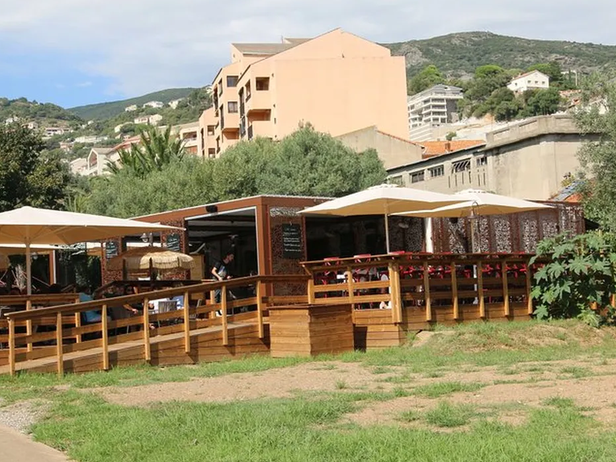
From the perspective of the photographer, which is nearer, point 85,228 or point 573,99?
point 85,228

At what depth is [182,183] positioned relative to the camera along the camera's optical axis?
3818 centimetres

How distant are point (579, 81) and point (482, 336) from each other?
21.9ft

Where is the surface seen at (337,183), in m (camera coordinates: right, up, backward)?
(1.22, 1.97, -40.24)

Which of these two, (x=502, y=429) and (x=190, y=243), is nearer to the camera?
(x=502, y=429)

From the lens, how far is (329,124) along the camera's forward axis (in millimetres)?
61002

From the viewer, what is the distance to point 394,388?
33.9 feet

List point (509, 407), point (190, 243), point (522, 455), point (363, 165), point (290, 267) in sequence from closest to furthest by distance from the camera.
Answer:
point (522, 455) < point (509, 407) < point (290, 267) < point (190, 243) < point (363, 165)

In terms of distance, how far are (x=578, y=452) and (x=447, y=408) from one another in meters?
2.33

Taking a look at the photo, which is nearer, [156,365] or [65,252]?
[156,365]

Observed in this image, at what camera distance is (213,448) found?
7.20 m

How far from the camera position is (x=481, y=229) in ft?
78.9

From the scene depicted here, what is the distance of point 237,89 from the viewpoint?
7026 centimetres

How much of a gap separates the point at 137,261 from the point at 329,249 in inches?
259

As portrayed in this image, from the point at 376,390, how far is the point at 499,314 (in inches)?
315

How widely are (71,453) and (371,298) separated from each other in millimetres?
8945

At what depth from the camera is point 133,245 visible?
850 inches

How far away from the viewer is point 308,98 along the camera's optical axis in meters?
60.9

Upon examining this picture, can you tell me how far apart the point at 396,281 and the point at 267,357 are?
2509 mm

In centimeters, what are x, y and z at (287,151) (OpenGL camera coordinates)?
(-87, 334, -4130)

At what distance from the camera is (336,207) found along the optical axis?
1785 cm

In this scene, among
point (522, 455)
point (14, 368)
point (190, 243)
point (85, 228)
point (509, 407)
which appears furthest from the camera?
point (190, 243)

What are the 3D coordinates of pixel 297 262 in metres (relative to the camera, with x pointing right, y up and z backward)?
(-0.21, -0.63, -19.57)
